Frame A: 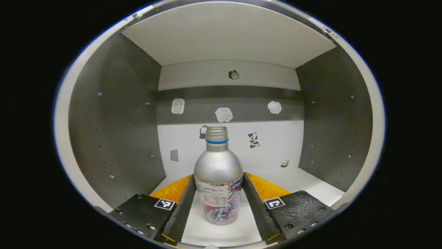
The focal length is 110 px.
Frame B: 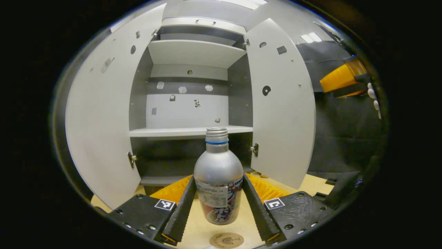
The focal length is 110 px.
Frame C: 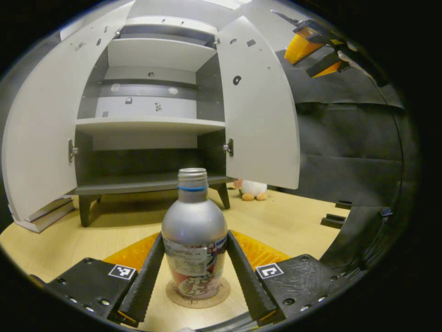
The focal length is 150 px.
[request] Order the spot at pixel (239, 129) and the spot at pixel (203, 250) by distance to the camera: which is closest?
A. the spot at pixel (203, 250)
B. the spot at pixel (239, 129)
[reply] A
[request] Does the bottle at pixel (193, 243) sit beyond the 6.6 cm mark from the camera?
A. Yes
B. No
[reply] A
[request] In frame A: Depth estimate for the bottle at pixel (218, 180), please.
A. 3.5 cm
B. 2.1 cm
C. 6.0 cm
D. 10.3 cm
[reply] D
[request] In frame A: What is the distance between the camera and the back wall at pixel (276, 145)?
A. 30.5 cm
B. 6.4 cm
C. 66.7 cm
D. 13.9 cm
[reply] A
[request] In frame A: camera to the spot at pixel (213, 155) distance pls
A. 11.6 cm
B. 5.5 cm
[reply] A
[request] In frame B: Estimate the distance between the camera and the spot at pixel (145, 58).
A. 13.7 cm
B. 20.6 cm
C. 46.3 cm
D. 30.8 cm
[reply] D
